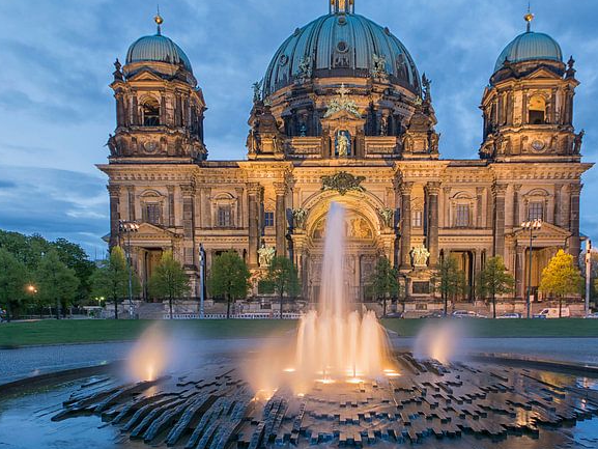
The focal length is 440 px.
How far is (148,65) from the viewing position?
55.6m

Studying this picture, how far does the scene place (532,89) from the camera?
50.2 metres

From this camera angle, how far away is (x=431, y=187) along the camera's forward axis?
2005 inches

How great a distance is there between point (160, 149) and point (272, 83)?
2273 cm

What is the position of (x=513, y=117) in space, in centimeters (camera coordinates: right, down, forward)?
(2585, -1288, 5064)

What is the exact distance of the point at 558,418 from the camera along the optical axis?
8.18 metres

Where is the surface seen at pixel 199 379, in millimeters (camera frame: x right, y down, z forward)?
(-2674, 4212, 12801)

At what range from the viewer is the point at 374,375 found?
12.6 m

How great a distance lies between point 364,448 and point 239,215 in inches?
1969

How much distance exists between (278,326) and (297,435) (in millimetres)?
25305

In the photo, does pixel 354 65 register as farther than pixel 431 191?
Yes

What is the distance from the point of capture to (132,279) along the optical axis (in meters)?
50.3

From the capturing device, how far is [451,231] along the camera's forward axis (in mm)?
52582

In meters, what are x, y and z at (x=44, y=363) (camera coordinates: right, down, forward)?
(-9.10, 4.96, 17.44)

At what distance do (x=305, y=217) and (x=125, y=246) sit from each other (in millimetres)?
20742

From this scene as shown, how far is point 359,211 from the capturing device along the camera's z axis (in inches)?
2213

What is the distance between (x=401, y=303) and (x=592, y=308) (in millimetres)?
36584

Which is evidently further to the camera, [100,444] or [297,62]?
[297,62]

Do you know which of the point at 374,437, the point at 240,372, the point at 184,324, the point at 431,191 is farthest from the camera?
the point at 431,191

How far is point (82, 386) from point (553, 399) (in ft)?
38.5

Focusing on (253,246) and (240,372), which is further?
(253,246)

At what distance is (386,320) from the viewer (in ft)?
128

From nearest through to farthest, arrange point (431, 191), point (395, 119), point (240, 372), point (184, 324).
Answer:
point (240, 372)
point (184, 324)
point (431, 191)
point (395, 119)
